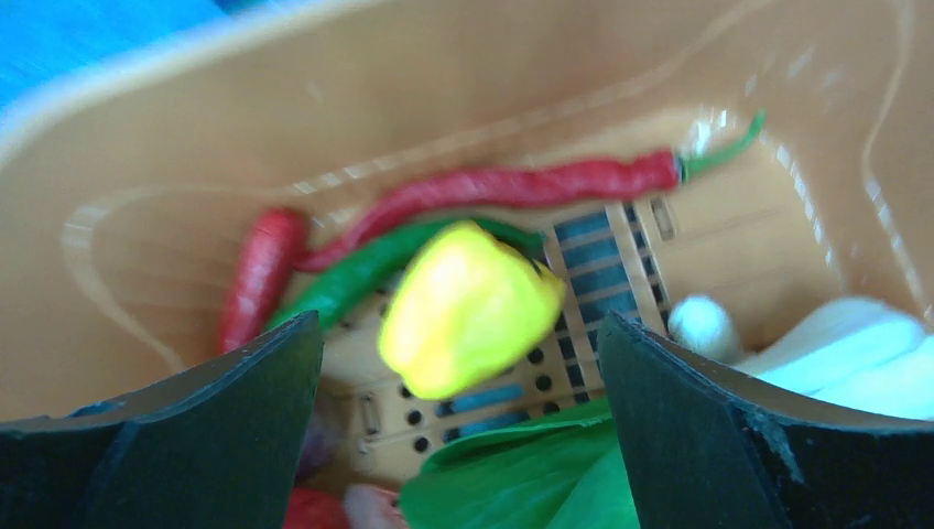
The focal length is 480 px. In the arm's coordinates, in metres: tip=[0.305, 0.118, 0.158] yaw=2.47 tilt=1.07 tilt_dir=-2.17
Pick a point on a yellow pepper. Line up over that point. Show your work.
Yellow pepper: pixel (475, 308)
Where the gripper would land: (479, 329)
Offset right in the image ≈ -0.002 m
Offset up in the image ≈ 0.010 m
Image right, in the arm's axes = (cos(yaw), sin(yaw)) = (cos(2.47), sin(2.47)) = (-0.783, 0.622)
Image up, in the arm's axes = (-sin(yaw), cos(yaw)) = (-0.622, -0.783)
Move = offset right × image right + offset up × image up = -0.002 × (-0.783, 0.622) + 0.010 × (-0.622, -0.783) = (-0.005, -0.009) m
Target = tip + move = (0.305, 0.118) + (-0.005, -0.009) = (0.300, 0.109) m
Length of the move = √((-0.005)² + (-0.009)²) = 0.010 m
Lined up before the move (within 0.02 m)? 0.010 < 0.02, so yes
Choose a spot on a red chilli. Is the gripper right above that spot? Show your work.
Red chilli: pixel (277, 237)
Where the gripper would land: (479, 329)
Offset right in the image ≈ -0.113 m
Offset up in the image ≈ 0.051 m
Image right, in the arm's axes = (cos(yaw), sin(yaw)) = (cos(2.47), sin(2.47)) = (-0.783, 0.622)
Image up, in the arm's axes = (-sin(yaw), cos(yaw)) = (-0.622, -0.783)
Move = offset right × image right + offset up × image up = -0.113 × (-0.783, 0.622) + 0.051 × (-0.622, -0.783) = (0.057, -0.110) m
Target = tip + move = (0.305, 0.118) + (0.057, -0.110) = (0.362, 0.008) m
Length of the move = √(0.057² + (-0.110)²) = 0.124 m
Lined up (within 0.02 m)? 0.124 ≥ 0.02, so no
